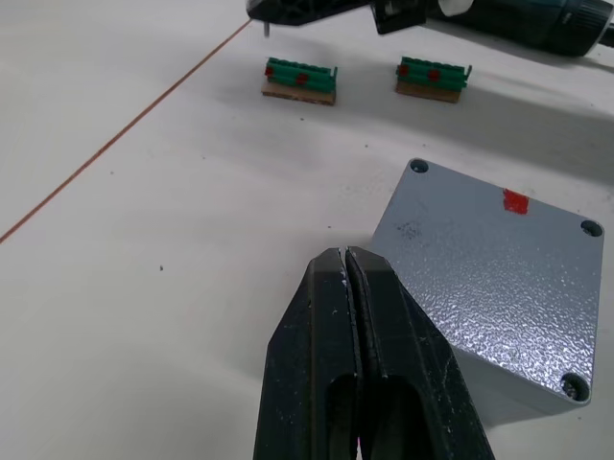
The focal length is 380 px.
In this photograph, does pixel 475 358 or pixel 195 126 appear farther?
pixel 195 126

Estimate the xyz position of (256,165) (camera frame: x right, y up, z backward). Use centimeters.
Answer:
(-3.0, 3.7, -22.1)

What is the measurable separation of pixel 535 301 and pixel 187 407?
136mm

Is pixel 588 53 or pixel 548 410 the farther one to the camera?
pixel 588 53

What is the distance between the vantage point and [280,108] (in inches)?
9.83

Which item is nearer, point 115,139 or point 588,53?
point 115,139

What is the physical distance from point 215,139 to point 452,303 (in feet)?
0.560

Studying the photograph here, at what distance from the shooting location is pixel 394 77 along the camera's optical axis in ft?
0.902

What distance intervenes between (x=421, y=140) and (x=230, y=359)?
0.173m

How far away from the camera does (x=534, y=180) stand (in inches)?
8.85

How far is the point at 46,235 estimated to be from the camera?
0.191 meters

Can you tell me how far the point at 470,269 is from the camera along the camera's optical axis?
12.9cm

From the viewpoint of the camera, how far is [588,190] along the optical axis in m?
0.222

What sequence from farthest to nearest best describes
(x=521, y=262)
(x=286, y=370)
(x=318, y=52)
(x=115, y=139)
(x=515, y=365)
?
(x=318, y=52), (x=115, y=139), (x=521, y=262), (x=515, y=365), (x=286, y=370)

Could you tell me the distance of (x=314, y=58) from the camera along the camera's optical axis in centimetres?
28.0

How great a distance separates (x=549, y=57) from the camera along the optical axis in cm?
30.0

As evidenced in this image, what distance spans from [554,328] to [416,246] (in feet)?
0.161

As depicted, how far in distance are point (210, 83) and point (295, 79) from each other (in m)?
0.061

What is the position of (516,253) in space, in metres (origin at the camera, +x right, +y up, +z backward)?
(0.074, -0.009, -0.133)

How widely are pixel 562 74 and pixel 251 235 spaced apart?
0.895 ft

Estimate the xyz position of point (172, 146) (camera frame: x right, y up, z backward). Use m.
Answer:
(-0.082, 0.050, -0.228)

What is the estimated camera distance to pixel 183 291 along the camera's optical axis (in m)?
0.177

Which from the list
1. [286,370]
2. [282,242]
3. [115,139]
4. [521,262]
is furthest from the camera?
[115,139]
